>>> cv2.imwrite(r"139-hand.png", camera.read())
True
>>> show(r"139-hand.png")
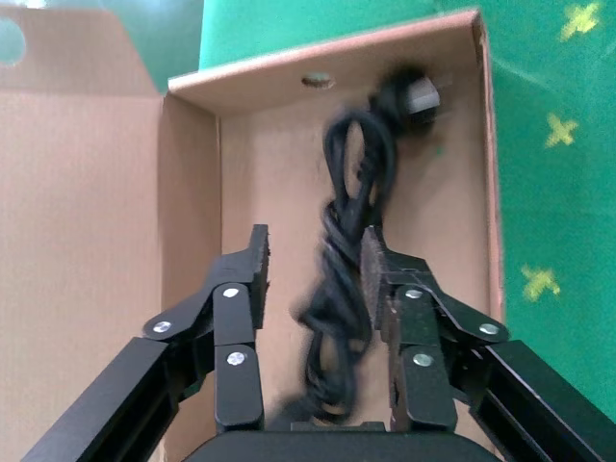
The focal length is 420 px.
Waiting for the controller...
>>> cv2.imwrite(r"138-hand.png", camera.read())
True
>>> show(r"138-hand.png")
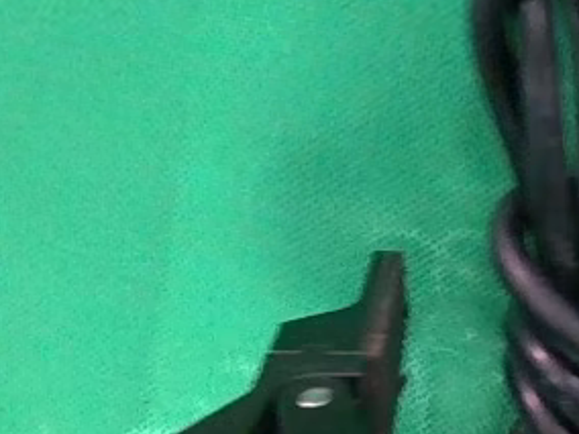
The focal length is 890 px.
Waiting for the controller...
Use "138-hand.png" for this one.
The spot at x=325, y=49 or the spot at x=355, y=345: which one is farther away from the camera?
spot at x=325, y=49

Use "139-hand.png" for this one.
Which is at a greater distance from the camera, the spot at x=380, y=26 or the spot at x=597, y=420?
spot at x=380, y=26

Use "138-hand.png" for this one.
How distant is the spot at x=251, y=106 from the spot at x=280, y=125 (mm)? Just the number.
6

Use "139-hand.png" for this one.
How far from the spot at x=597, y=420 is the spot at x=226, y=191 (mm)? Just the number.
236

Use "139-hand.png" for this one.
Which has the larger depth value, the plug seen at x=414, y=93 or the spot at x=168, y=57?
spot at x=168, y=57

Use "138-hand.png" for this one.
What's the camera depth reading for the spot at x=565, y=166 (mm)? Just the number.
133

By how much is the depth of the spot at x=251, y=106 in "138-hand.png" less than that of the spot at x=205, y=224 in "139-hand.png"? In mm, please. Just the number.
100

